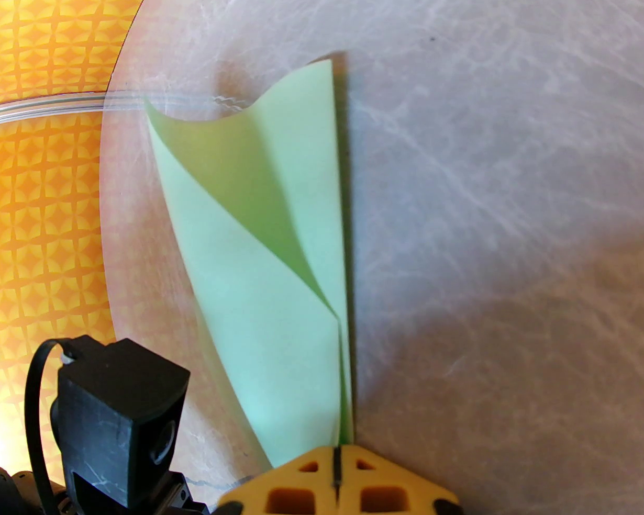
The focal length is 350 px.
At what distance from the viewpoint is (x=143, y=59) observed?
0.25 meters

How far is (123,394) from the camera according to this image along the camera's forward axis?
0.08m

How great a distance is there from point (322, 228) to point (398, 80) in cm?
3.8

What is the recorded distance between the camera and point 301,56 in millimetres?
85

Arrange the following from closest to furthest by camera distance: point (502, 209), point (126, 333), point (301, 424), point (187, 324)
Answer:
point (502, 209)
point (301, 424)
point (187, 324)
point (126, 333)

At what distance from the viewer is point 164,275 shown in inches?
7.96

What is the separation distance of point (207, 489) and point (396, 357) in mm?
258

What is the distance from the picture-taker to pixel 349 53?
72mm

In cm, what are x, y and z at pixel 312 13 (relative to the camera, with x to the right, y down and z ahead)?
(-0.3, -6.8, 7.9)

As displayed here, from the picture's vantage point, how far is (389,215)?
0.07m

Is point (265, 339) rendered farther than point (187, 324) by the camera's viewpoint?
No

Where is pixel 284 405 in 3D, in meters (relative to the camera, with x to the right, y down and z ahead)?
(-0.012, 0.046, 0.101)

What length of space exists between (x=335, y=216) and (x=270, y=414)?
0.07 m

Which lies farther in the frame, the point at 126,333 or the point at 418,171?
the point at 126,333

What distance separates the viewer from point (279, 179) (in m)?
0.09

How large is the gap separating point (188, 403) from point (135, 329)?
6.64 inches

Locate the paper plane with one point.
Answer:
(262, 312)

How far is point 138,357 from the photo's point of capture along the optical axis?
0.343 ft
